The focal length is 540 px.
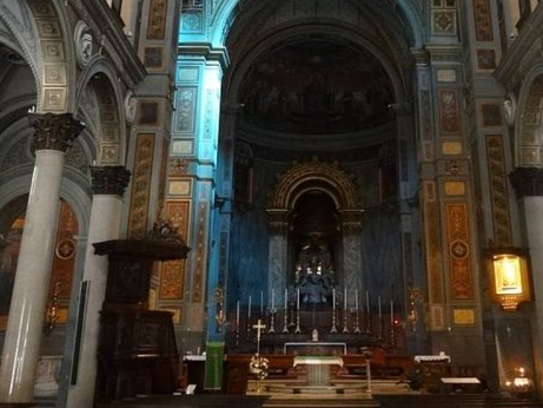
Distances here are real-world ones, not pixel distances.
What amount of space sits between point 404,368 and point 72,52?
1223cm

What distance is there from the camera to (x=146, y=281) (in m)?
10.4

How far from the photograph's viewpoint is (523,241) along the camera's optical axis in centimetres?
1019

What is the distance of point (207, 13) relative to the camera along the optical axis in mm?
17424

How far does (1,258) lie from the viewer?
1584cm

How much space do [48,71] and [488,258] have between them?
27.6 feet

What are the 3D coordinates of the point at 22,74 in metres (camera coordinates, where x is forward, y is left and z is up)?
(13.95, 6.04, 3.16)

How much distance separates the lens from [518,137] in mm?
10431

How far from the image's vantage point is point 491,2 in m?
12.1

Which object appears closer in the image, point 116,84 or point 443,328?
point 116,84

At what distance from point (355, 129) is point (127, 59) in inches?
631

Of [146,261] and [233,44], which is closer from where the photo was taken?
[146,261]

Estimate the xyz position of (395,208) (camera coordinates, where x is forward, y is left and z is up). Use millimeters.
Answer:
(23016, -5347, -180)

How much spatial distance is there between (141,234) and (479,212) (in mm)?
6956

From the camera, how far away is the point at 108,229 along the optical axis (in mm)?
10529

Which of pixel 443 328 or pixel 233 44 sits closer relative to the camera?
pixel 443 328

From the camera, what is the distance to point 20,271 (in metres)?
8.16

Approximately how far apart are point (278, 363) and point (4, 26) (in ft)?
38.2

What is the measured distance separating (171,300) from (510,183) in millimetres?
8443

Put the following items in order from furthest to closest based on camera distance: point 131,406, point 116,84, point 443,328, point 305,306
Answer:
1. point 305,306
2. point 443,328
3. point 116,84
4. point 131,406

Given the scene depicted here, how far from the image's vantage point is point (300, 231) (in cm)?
2549

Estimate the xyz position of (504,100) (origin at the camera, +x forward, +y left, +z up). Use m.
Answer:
(11.13, -4.96, 2.19)

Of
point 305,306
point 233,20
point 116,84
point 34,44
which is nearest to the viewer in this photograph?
point 34,44
